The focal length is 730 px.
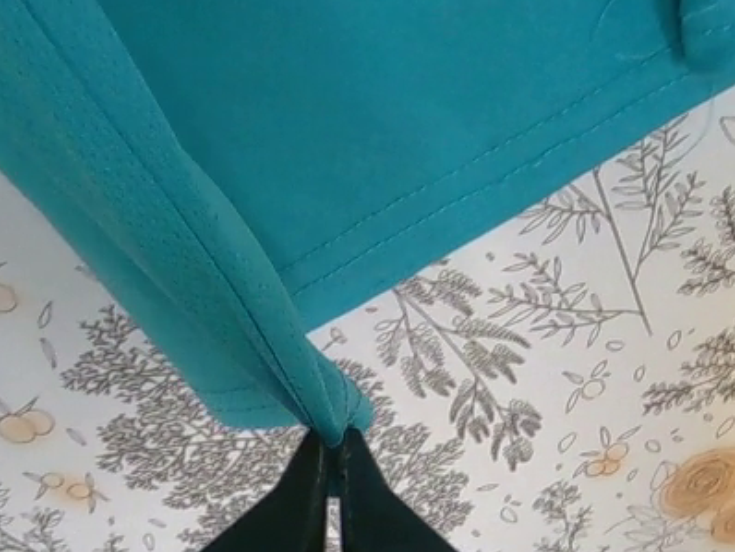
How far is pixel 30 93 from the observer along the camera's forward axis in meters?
0.122

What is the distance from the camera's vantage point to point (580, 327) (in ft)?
0.722

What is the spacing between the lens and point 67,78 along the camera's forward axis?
12.1cm

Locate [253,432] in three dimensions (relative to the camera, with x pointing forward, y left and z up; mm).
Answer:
(214, 34, -47)

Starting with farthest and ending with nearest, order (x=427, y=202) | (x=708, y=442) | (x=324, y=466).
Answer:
(x=708, y=442) → (x=427, y=202) → (x=324, y=466)

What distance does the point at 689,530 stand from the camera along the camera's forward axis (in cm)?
29.8

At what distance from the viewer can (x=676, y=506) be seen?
0.935ft

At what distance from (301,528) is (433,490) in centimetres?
16.8

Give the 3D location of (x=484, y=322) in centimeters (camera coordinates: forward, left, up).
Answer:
(21.0, -3.4, -1.4)

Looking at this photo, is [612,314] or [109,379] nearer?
[109,379]

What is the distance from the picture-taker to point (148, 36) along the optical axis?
0.147 meters

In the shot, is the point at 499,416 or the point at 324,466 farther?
the point at 499,416

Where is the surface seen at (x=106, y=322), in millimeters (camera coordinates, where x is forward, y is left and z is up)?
(183, 67, -12)

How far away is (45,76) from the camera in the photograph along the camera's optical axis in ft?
0.395

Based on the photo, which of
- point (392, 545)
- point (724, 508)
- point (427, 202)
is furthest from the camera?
point (724, 508)

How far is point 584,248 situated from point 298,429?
9.8 centimetres

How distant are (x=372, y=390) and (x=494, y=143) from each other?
0.267ft

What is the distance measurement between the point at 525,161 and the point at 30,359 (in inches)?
5.30

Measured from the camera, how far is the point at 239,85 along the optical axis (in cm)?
15.6

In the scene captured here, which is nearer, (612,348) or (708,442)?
(612,348)

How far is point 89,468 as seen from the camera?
20.8cm

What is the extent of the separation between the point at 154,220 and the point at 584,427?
0.173m
